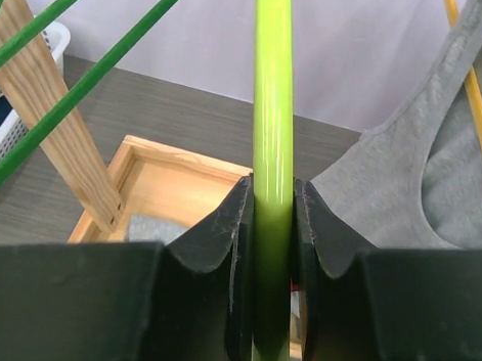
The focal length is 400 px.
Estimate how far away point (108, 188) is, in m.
0.52
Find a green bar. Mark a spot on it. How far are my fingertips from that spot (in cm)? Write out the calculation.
Where the fingertips would meet: pixel (277, 189), depth ≈ 14.9 cm
Green bar: pixel (273, 89), depth ≈ 11.6 cm
Forward = object depth − fingertip depth = 11.6 − 14.9 = -3.3 cm
Right of the fingertips ≈ 0.0 cm
Down from the fingertips ≈ -3.3 cm
Distance = √(forward² + right² + down²) = √((-3.3)² + 0.0² + (-3.3)²) = 4.7 cm
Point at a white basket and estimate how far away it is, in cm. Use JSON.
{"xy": [11, 130], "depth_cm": 55.3}
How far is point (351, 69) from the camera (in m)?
0.62
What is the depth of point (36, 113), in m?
0.34
